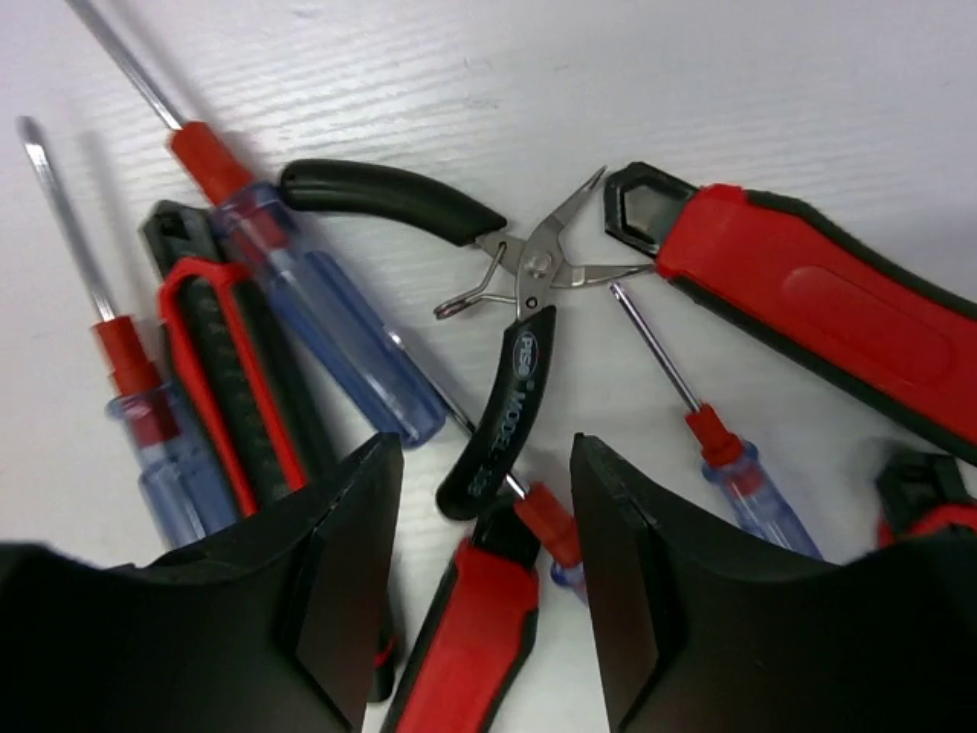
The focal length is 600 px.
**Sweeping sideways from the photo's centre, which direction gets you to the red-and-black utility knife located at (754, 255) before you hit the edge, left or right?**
right

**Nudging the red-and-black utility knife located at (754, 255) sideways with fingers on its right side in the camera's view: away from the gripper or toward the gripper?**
toward the gripper

